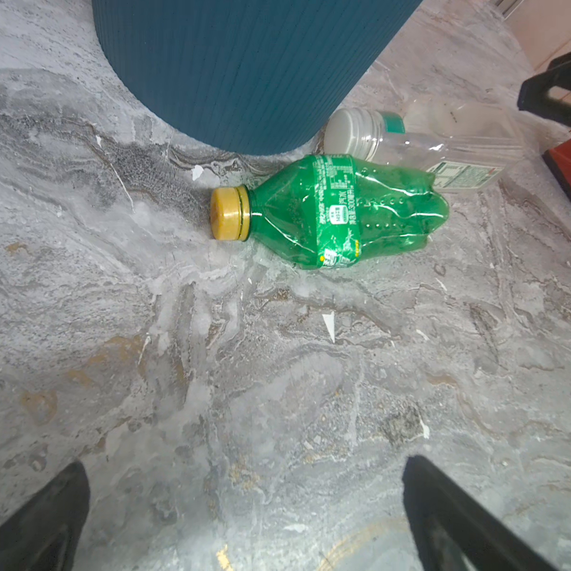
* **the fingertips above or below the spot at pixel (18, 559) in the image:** Above.
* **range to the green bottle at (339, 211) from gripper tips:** 15.7cm.
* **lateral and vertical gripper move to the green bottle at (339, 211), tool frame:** Right by 6.1cm, up by 4.1cm.
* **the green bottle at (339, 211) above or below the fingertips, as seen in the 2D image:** Above.
